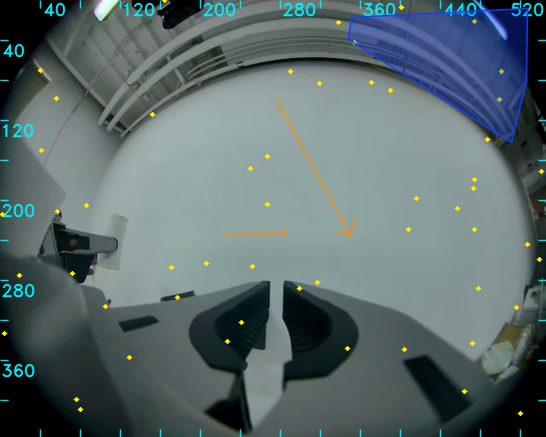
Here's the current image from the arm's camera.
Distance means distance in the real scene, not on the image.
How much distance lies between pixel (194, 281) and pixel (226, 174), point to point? 10.7 inches
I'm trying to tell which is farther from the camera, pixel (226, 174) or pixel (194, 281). pixel (226, 174)
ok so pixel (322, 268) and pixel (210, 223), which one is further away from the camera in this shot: pixel (210, 223)
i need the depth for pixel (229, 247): 10.1 inches
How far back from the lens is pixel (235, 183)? 11.7 inches
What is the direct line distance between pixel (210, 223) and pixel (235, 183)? 4.4 inches
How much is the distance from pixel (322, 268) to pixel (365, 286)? 3.6 inches
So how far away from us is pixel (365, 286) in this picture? 7.6 inches
